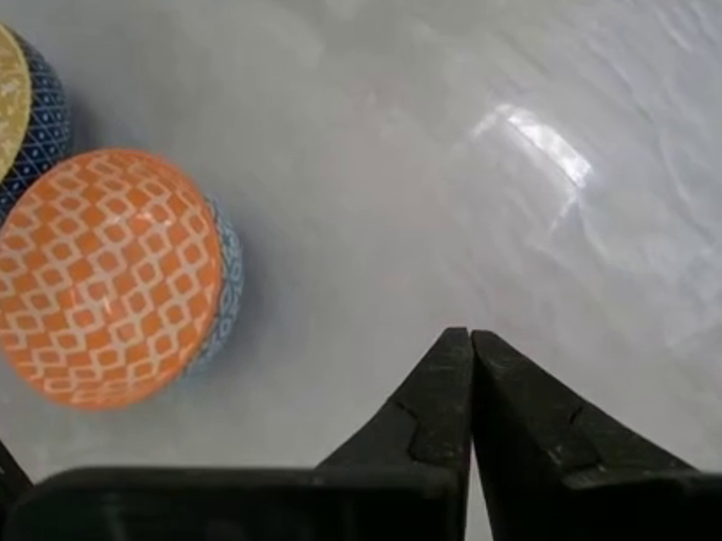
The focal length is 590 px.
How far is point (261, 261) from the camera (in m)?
0.308
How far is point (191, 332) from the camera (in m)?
0.299
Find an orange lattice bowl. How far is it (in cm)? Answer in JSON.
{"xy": [106, 268], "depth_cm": 31.0}
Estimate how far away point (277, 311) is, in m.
0.303
